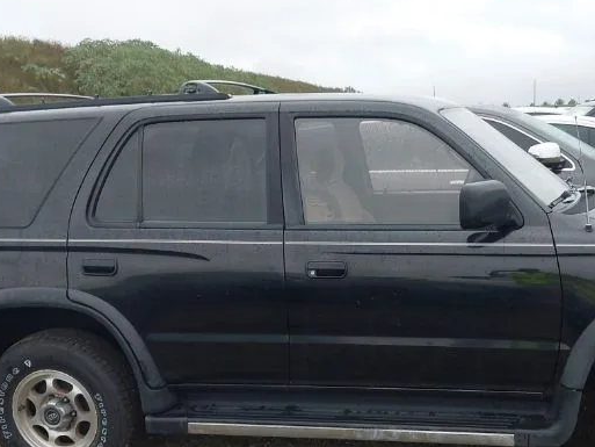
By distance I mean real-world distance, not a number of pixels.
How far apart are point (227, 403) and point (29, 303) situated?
1.07 metres

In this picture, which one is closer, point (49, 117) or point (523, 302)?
point (523, 302)

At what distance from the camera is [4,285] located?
3569 millimetres

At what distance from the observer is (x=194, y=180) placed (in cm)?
350

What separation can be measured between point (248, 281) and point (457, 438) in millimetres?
1186

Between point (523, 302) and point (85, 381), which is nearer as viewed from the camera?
point (523, 302)

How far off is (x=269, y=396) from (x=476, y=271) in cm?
119

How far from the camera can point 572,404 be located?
117 inches

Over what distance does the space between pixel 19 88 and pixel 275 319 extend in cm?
2132

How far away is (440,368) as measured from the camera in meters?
3.14

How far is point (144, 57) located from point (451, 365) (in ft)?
79.9

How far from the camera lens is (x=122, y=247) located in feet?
11.3

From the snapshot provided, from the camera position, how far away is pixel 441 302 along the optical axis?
10.1 feet

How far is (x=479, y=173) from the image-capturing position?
3.18 meters

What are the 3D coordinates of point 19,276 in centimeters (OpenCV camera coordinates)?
(-134, 26, 355)

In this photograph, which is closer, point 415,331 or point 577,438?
point 415,331

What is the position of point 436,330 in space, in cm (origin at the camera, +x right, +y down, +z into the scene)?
(62, 48, 309)

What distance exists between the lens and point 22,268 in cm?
356

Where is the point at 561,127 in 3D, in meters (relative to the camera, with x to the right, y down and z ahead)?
(3.52, -1.29, 9.24)

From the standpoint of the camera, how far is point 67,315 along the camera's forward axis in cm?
365

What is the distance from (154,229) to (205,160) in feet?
1.35
